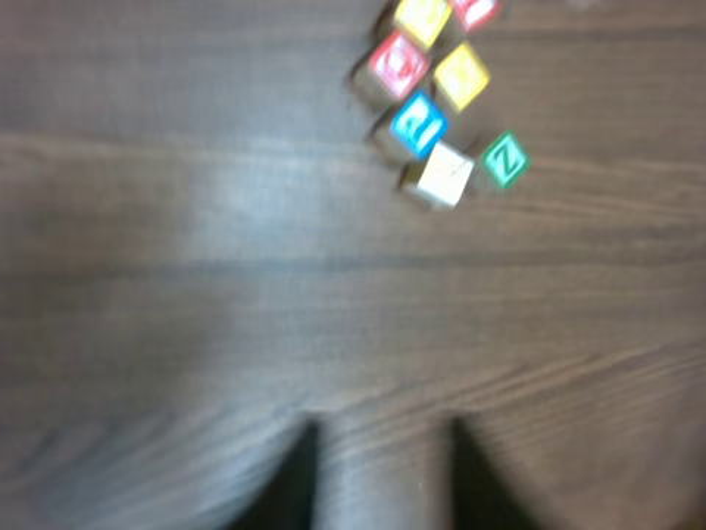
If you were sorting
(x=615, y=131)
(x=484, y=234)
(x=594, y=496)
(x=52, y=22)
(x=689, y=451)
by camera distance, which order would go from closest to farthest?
(x=52, y=22) → (x=484, y=234) → (x=615, y=131) → (x=594, y=496) → (x=689, y=451)

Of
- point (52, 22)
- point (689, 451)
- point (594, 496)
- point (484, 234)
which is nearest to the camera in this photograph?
point (52, 22)

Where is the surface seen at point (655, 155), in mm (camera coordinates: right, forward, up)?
(261, 396, 95)

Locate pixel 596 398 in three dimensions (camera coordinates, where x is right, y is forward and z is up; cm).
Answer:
(21.0, 40.0, -11.5)

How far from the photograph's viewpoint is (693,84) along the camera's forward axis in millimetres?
403

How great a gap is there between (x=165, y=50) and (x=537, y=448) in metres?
0.391

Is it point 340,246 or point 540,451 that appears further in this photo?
point 540,451

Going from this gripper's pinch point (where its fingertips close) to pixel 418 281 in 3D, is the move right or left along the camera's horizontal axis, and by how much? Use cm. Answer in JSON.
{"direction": "right", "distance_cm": 4.2}

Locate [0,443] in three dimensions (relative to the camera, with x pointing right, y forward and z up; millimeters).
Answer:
(-191, 267, -97)

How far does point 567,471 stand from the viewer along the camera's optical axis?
1.302 feet

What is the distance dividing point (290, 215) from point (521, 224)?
0.177 m

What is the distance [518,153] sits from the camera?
0.319m

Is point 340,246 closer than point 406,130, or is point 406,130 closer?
point 406,130

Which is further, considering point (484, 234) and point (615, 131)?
point (615, 131)

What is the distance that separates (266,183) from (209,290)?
2.92 inches

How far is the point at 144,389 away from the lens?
0.944 feet

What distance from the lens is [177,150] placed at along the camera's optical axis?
0.282 m

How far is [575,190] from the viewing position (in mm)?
373

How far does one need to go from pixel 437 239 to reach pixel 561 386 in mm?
170

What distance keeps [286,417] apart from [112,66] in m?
0.232

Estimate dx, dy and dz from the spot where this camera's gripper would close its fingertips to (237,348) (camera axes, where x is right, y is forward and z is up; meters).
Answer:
(-0.076, 0.207, -0.018)

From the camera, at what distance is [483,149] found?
33.9cm

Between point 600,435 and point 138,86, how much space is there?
1.442 feet

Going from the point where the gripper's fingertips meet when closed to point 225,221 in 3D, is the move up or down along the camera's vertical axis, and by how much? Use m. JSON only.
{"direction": "up", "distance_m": 0.060}

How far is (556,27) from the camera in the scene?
35.4cm

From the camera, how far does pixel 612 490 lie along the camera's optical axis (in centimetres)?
41.6

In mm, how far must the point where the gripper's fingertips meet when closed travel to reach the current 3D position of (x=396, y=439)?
266
